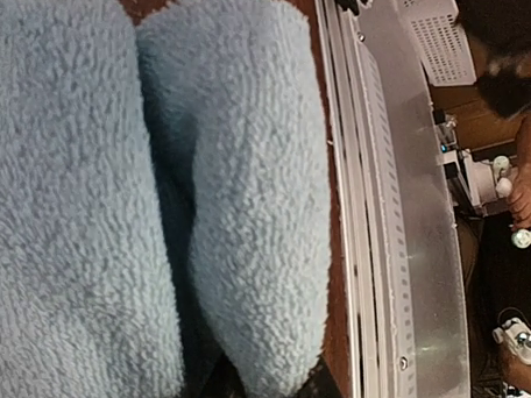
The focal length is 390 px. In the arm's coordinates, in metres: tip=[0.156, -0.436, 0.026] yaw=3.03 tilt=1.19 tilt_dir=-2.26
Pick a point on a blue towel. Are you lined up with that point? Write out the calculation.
Blue towel: at (107, 186)
Where the gripper would land if it went straight down: (202, 361)
Offset right in the picture ≈ -0.055 m
Offset up in the picture ≈ 0.032 m
Picture right, in the arm's axes = (cos(yaw), sin(yaw)) = (cos(3.03), sin(3.03)) = (-0.994, 0.111)
Picture up, in the arm's axes = (-sin(yaw), cos(yaw)) = (-0.111, -0.994)
Move = offset right × picture right + offset up × picture up = -0.055 × (-0.994, 0.111) + 0.032 × (-0.111, -0.994) = (0.051, -0.038) m
Goal = tip + move = (0.156, -0.436) + (0.051, -0.038) = (0.207, -0.474) m
Distance to move = √(0.051² + (-0.038)²) = 0.064 m
Lined up (within 0.02 m)? 0.064 ≥ 0.02, so no
